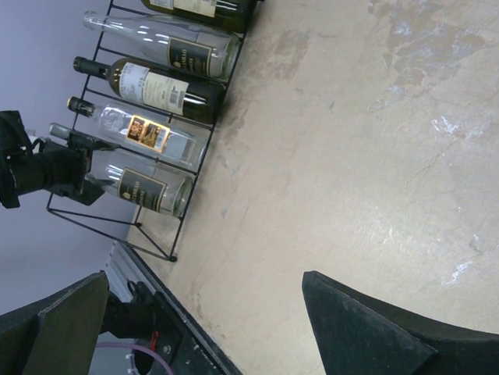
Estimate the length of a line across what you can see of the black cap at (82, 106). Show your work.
Physical span ≈ 5.4 cm
Edges: (68, 102), (94, 111)
Span in pixels = sqrt((94 - 68)^2 + (111 - 102)^2) = 28 px
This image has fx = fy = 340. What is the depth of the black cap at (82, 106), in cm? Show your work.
Distance = focal length * physical span / span in pixels = 340 * 5.4 / 28 = 65.6 cm
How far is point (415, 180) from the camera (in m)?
0.328
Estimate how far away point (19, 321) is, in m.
0.082
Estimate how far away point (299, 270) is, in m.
0.415
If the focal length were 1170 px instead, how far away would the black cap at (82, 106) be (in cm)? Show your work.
Distance = focal length * physical span / span in pixels = 1170 * 5.4 / 28 = 225.6 cm
